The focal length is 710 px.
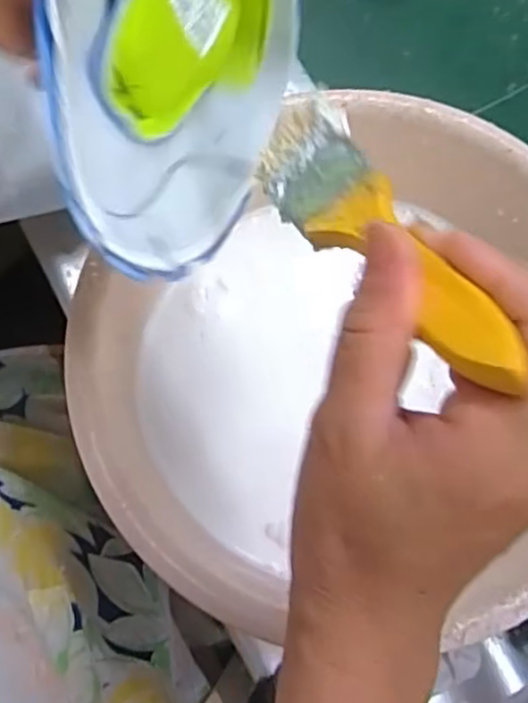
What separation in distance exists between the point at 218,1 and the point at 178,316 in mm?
207

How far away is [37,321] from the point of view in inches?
24.72

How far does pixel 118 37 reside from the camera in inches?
10.48

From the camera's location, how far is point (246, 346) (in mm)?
458

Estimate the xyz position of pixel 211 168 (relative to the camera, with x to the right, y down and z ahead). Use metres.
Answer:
(-0.024, -0.083, 0.323)

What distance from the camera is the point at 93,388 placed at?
1.231 feet

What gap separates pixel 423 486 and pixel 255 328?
0.283 meters

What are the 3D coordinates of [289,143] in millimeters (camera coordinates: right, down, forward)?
(10, -81, 276)

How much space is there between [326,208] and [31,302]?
442mm

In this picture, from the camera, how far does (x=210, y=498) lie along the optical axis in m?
0.432

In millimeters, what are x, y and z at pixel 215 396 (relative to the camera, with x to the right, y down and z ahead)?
(-31, 29, 448)

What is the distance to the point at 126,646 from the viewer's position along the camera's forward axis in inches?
17.06

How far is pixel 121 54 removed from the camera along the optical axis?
0.884 feet

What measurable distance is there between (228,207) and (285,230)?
0.158 metres

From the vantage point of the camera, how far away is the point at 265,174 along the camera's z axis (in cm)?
27.9

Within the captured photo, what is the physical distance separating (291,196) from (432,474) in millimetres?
124

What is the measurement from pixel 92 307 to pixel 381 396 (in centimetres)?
22.7

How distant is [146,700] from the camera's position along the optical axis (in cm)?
41.8
